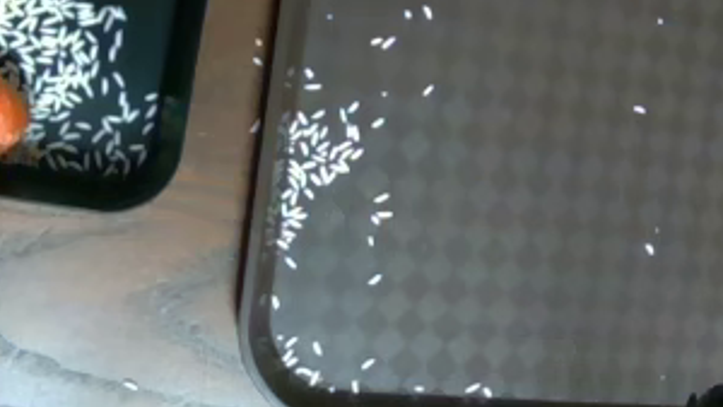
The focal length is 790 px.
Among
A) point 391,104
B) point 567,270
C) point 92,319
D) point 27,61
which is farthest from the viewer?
point 567,270

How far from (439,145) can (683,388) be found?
0.582 feet

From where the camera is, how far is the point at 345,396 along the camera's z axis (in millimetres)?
349

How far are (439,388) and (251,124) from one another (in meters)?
0.15

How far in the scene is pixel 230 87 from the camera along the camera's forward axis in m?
0.32

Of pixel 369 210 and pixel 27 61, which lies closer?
pixel 27 61

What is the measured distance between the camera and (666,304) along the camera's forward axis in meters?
0.39

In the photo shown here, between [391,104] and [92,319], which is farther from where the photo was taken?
[391,104]

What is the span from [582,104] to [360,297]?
13.7 centimetres

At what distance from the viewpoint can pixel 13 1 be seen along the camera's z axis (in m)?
0.29

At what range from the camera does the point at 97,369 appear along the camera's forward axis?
0.32m

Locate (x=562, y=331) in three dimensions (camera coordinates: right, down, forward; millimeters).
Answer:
(94, 59, 378)

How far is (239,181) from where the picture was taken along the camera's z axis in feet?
1.08

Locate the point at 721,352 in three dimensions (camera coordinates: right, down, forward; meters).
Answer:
(0.179, 0.074, 0.405)

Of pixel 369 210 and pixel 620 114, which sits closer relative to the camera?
pixel 369 210

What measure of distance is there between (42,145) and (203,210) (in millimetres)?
69

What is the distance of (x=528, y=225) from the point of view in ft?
1.20

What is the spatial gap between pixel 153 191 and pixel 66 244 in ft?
0.13

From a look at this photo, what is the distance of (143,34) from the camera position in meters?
0.31

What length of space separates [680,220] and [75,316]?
11.17 inches

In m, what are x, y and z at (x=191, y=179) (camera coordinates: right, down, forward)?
(-0.071, -0.010, 0.322)

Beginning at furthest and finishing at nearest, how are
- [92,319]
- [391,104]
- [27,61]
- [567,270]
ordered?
[567,270], [391,104], [92,319], [27,61]

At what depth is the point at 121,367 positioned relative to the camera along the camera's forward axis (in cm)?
32.2
